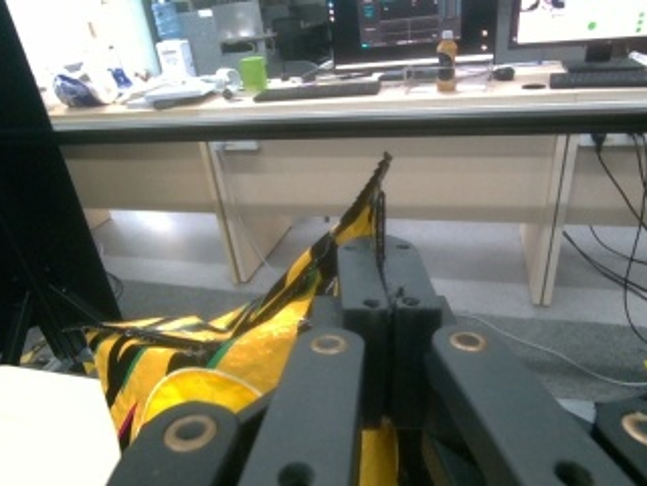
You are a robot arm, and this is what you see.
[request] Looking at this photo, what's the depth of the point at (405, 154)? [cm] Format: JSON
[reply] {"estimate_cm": 141.9}
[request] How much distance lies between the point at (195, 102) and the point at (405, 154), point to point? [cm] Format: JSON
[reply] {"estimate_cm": 79.4}
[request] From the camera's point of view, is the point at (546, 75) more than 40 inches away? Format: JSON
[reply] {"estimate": true}
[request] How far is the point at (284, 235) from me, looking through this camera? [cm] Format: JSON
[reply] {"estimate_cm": 215.2}
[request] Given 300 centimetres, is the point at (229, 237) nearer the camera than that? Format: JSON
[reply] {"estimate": true}
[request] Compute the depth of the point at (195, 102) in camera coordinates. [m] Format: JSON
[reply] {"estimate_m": 1.615}
